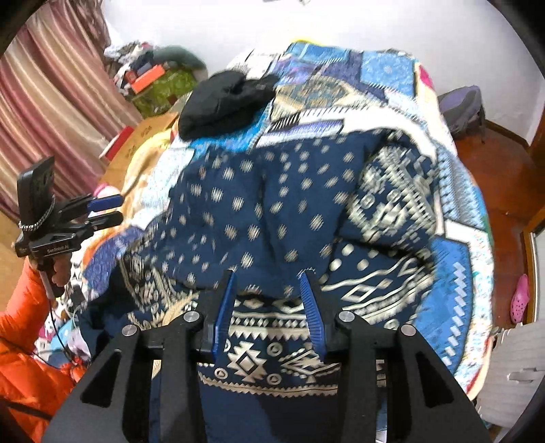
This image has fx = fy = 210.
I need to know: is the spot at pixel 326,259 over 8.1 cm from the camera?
yes
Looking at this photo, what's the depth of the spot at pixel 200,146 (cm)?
52
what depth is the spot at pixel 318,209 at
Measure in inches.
8
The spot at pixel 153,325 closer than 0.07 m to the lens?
no
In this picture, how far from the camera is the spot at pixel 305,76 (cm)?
42
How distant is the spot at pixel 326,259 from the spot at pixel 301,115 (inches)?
12
